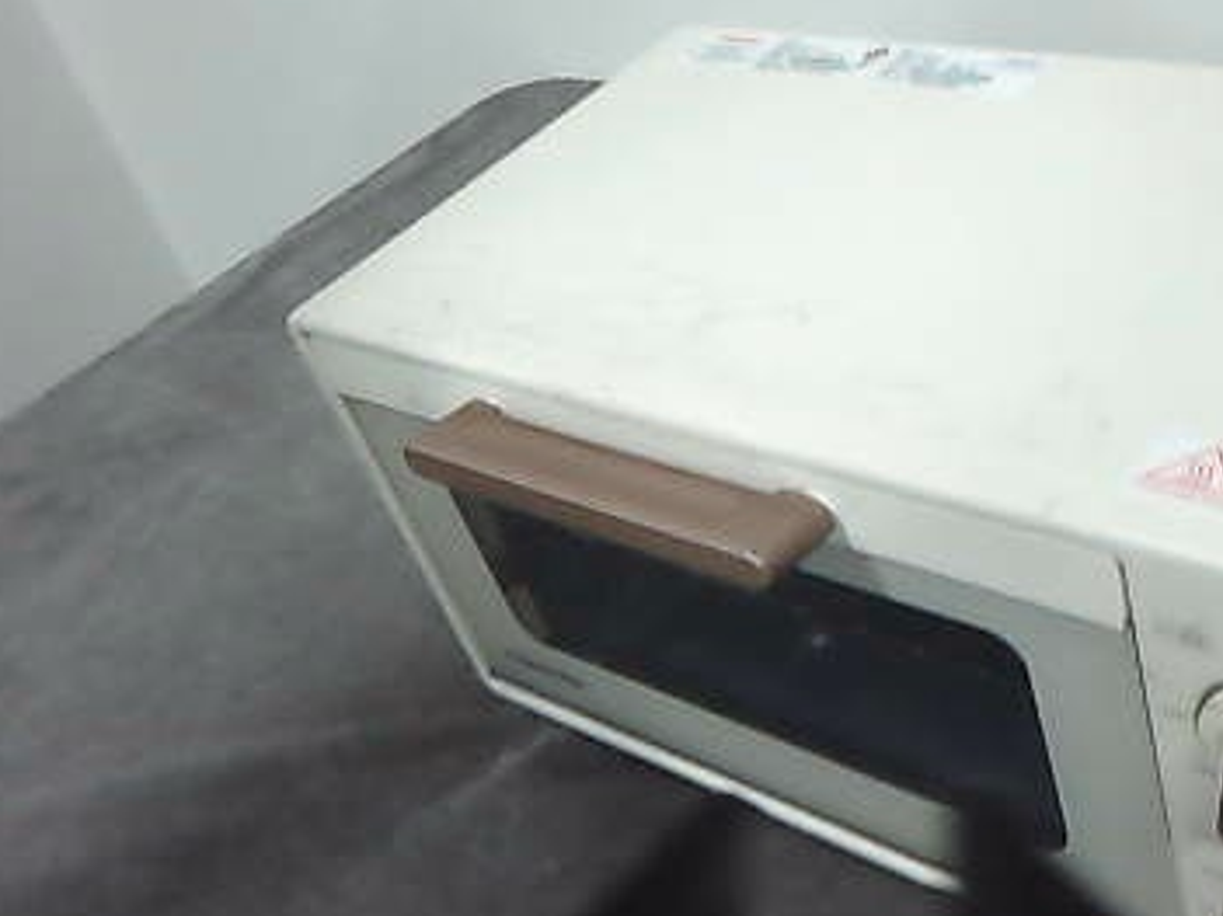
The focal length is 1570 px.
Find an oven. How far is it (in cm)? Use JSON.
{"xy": [1092, 325], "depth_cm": 39.3}
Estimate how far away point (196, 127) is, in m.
1.351
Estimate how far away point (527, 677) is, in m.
0.594
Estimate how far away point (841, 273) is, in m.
0.443
